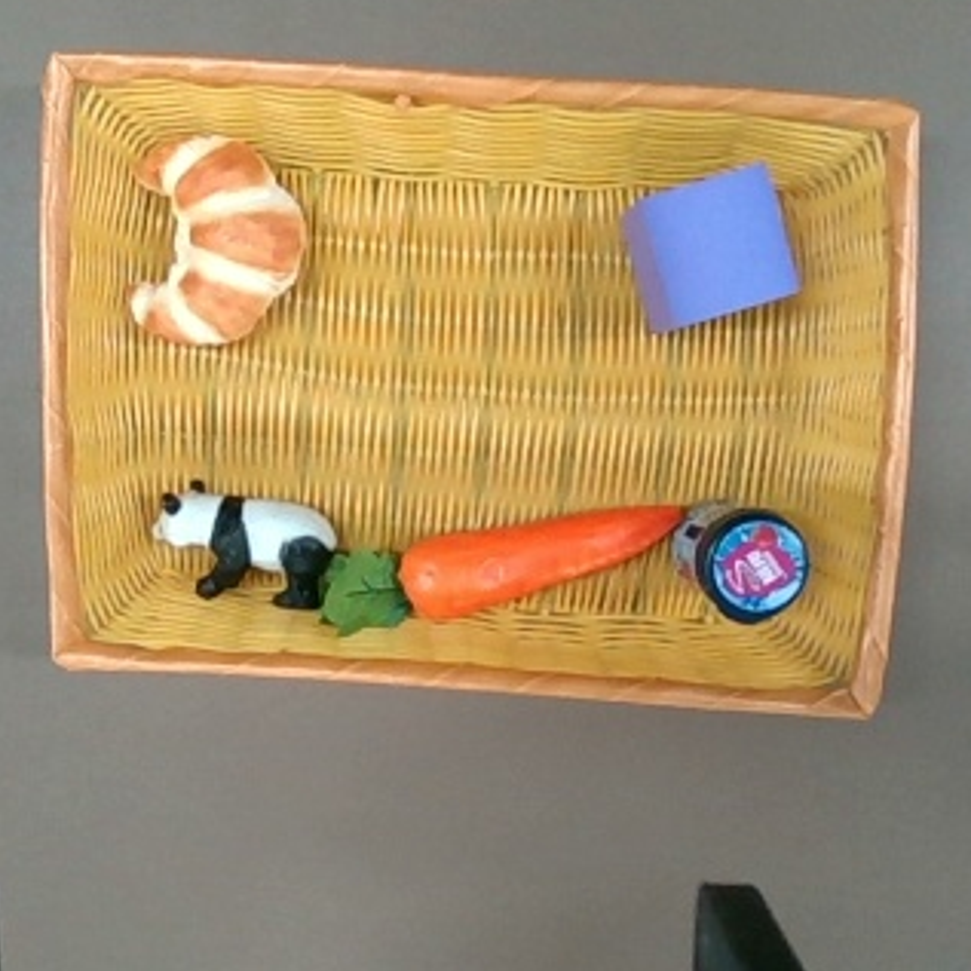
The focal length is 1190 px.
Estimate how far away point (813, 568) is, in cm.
58.8
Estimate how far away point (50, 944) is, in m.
0.65
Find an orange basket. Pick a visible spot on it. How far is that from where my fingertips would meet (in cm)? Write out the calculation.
Where the fingertips would meet: at (345, 955), depth ≈ 16.4 cm
Orange basket: at (886, 402), depth ≈ 54.3 cm
Forward = object depth − fingertip depth = 54.3 − 16.4 = 37.9 cm
Right of the fingertips ≈ 22.4 cm
Down from the fingertips ≈ -11.0 cm
Straight-line distance = √(forward² + right² + down²) = √(37.9² + 22.4² + (-11.0)²) = 45.4 cm
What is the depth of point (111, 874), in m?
0.64
